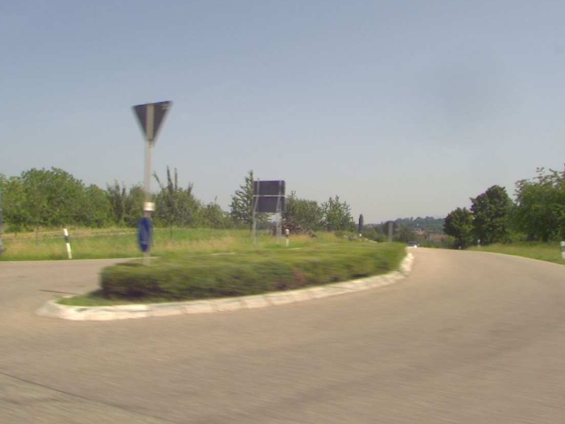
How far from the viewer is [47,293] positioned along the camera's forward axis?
27.1 feet

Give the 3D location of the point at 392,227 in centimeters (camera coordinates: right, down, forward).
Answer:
(428, 56, 2028)

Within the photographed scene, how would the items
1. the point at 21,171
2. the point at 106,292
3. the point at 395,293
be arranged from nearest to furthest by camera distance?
the point at 106,292 < the point at 395,293 < the point at 21,171

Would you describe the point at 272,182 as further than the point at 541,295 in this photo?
Yes

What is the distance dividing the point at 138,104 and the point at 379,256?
670 cm

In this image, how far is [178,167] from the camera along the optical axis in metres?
34.5

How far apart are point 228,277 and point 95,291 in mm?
2161

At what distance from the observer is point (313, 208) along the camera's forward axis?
2653 inches

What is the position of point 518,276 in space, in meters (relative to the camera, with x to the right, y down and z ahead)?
(6.54, 1.71, 14.76)

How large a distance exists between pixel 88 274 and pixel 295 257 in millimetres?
4640

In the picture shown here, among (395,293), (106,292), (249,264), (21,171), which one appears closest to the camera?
(106,292)

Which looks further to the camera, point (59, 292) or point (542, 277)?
point (542, 277)

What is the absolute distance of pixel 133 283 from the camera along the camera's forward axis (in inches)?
294

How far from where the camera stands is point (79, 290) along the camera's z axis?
869cm

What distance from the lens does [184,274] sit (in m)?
7.84

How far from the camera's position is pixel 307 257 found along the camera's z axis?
10.0 meters

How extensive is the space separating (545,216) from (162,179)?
40.5 meters

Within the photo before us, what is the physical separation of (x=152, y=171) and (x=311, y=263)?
2663 cm

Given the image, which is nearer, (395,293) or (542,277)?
(395,293)

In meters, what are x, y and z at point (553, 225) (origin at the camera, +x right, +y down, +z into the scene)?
(28.18, 1.26, 55.53)

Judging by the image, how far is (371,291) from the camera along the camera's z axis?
10056 mm

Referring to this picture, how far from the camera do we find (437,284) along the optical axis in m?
11.5

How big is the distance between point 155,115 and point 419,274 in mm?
8206
